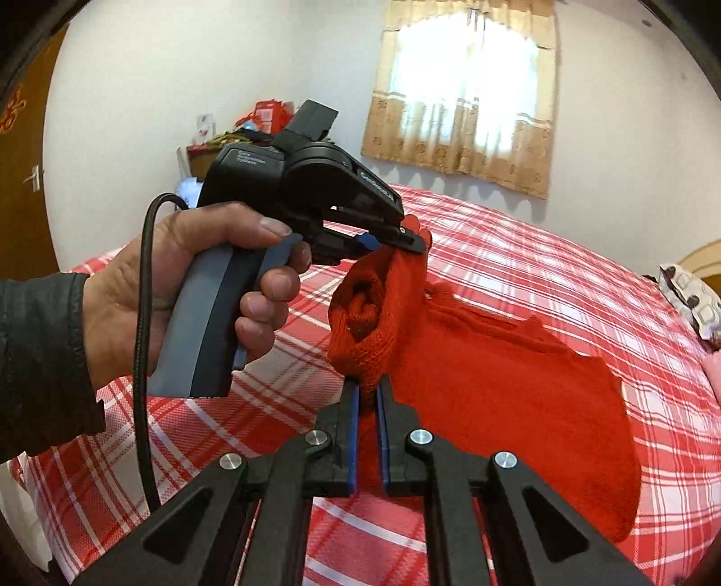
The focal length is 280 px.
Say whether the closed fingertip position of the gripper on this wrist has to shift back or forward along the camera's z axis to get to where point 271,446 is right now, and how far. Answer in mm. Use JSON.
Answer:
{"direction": "forward", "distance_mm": 38}

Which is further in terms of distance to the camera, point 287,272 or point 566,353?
point 566,353

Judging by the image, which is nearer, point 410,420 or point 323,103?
point 410,420

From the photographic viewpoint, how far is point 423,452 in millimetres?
70

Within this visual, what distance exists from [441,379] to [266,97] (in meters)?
2.70

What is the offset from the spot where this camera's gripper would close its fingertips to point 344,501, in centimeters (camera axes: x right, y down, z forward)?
(-1.3, 8.1, 1.2)

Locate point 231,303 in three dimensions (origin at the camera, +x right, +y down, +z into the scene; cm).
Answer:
(-6.5, -0.4, 12.7)

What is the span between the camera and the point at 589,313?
388mm

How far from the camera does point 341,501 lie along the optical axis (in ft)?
0.46

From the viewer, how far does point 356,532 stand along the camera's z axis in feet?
0.41

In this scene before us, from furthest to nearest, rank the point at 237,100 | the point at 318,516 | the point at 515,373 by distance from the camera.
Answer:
the point at 237,100 → the point at 515,373 → the point at 318,516

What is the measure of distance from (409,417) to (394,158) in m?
2.23

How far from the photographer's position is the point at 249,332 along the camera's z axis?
12.9 centimetres

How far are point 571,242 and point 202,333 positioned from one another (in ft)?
4.34

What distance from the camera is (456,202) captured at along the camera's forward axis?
1060mm

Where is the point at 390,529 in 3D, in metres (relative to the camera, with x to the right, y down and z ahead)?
(0.017, 0.132, 0.128)

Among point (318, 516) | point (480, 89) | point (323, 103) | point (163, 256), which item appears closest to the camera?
point (163, 256)

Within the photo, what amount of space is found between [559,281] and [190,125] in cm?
234.0

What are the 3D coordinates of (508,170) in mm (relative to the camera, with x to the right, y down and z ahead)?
(1022, -978, 1561)

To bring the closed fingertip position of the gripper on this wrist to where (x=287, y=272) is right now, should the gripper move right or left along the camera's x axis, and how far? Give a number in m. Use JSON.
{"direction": "left", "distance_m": 0.040}

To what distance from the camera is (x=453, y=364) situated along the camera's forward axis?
24.9cm

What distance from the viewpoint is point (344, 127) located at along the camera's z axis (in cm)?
205.6

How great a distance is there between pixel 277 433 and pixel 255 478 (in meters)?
0.13

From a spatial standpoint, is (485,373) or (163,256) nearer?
(163,256)

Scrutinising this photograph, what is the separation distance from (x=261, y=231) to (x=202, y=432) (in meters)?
0.15

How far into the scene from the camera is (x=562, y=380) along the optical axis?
0.767 ft

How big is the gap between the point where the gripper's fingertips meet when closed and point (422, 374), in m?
0.12
